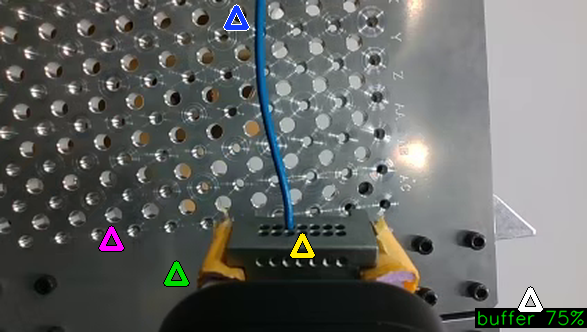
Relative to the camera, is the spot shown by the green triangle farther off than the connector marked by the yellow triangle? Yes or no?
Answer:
yes
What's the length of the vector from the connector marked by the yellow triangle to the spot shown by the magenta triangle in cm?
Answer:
15.9 centimetres
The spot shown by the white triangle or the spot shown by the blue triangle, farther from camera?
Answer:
the spot shown by the white triangle
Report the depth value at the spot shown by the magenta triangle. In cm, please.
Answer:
23.1 centimetres
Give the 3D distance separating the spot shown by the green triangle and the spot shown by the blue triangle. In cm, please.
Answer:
14.4 centimetres
